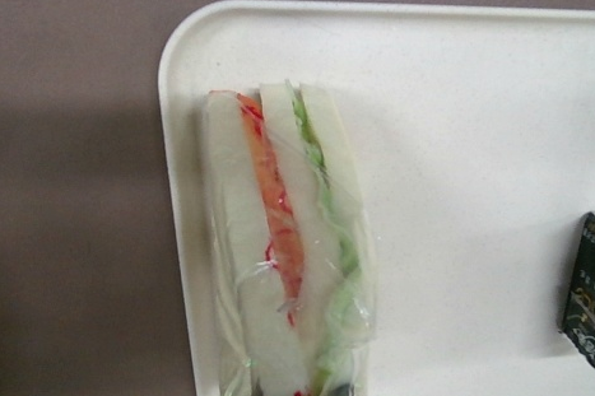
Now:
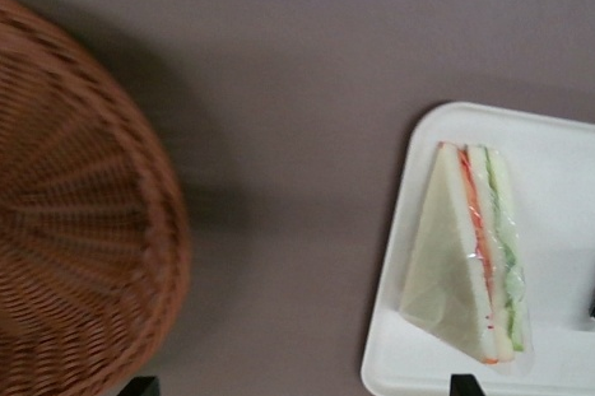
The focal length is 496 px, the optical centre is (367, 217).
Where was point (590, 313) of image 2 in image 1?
[559, 328]
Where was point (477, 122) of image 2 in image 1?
[276, 37]
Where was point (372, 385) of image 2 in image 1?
out of view
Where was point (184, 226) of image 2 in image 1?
out of view
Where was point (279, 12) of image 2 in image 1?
out of view
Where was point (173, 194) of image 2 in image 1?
out of view
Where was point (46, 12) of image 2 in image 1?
out of view
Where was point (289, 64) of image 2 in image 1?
out of view
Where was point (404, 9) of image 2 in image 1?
out of view
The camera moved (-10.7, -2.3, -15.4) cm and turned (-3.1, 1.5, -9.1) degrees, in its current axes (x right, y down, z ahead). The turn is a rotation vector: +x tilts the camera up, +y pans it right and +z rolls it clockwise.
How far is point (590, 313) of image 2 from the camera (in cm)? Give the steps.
In image 1: (559, 328)
Lens distortion: small
Corrected for the turn = (559, 328) rotated by (3.1, -1.5, 9.1) degrees = (525, 327)
Shift in x = 525 - 590 = -65 px
Pixels from centre = 525 - 367 = 158 px
Depth = (focal length * move right - pixels from centre * move ahead) / shift = (496 * (-10.7) - 158 * (-15.4)) / (-65) = (-5307.2 - (-2433.2)) / (-65) = -2874 / (-65) = 44.2 cm
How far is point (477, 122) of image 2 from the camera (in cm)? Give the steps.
In image 1: (276, 37)
Lens distortion: small
Corrected for the turn = (276, 37) rotated by (3.1, -1.5, 9.1) degrees = (293, -8)
Shift in x = 293 - 477 = -184 px
Pixels from centre = 293 - 367 = -74 px
Depth = (focal length * move right - pixels from centre * move ahead) / shift = (496 * (-10.7) - (-74) * (-15.4)) / (-184) = (-5307.2 - 1139.6) / (-184) = -6446.8 / (-184) = 35.0 cm
